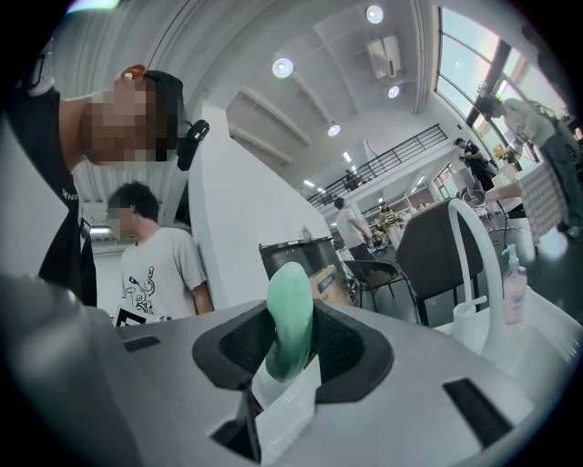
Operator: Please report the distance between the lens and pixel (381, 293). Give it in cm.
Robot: It's about 155.9 cm away.
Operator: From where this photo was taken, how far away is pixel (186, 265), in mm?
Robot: About 481 mm.
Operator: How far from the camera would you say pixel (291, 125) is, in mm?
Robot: I'd say 4306 mm.
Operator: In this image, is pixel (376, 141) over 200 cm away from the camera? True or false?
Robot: true
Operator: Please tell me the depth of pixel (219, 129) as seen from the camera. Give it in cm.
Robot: I'd say 78.5 cm.
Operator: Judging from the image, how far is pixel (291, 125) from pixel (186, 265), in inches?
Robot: Around 221.1 in, point to point.
